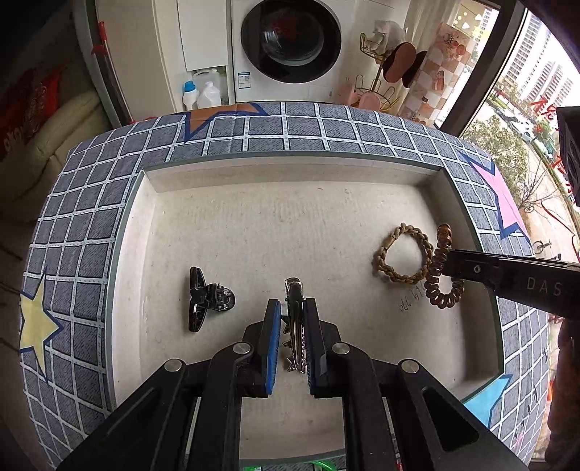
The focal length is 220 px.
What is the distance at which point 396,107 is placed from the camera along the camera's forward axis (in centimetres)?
97.2

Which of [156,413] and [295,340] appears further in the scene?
[295,340]

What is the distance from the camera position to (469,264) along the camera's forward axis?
113 millimetres

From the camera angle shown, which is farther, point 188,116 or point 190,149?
point 188,116

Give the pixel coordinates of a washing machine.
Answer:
[290,40]

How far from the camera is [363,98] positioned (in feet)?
2.953

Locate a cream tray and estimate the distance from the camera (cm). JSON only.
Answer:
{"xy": [253, 224], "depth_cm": 17.0}

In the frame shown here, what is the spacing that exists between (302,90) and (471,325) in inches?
51.55

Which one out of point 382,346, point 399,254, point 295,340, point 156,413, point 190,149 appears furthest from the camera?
point 190,149

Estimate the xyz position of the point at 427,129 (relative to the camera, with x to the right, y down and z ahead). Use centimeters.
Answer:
(20.5, -17.9, 26.1)

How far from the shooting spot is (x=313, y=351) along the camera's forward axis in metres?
0.072

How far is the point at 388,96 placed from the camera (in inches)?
40.62

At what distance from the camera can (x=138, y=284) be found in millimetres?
141

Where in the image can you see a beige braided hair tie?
(402, 259)

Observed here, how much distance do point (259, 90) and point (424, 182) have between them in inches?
46.67

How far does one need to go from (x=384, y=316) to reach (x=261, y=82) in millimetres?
1267

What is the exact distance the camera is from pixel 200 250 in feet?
0.519

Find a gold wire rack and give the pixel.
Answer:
(381,73)

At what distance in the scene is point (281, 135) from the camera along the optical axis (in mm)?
221

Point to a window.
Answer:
[525, 90]

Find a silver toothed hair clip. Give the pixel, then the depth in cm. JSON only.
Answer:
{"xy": [294, 289], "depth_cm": 12.1}

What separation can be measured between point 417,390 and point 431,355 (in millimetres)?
121

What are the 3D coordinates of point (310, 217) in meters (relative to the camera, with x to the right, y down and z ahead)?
(0.015, -0.024, 0.176)
